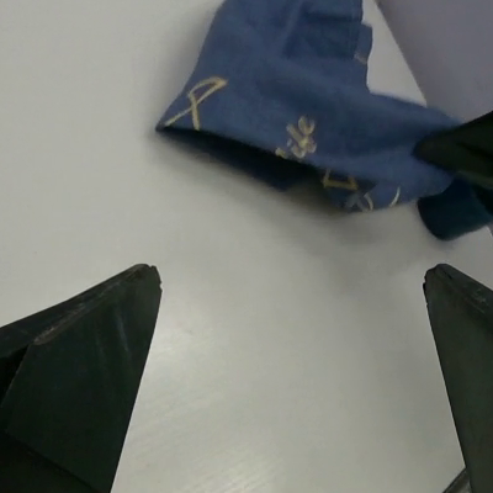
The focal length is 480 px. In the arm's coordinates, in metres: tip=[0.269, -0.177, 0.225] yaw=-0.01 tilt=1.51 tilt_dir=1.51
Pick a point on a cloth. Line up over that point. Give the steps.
Cloth: at (276, 100)
Spot straight below the gripper: (75, 404)
Gap right in the image: about 0.088 m
Gap up in the image: about 0.267 m
Image right, in the arm's axes = (cos(yaw), sin(yaw)) = (cos(-0.01), sin(-0.01)) = (1.000, -0.010)
Image up, in the arm's axes = (-sin(yaw), cos(yaw)) = (0.010, 1.000)
Move = gap right * image right + gap up * image up = 0.088 * (1.000, -0.010) + 0.267 * (0.010, 1.000) = (0.091, 0.266) m
New position = tip + move = (0.269, -0.177) + (0.091, 0.266) = (0.360, 0.089) m
Length of the move = sqrt(0.091^2 + 0.266^2) = 0.281 m
Lined up already (within 0.02 m)? 0.281 >= 0.02, so no
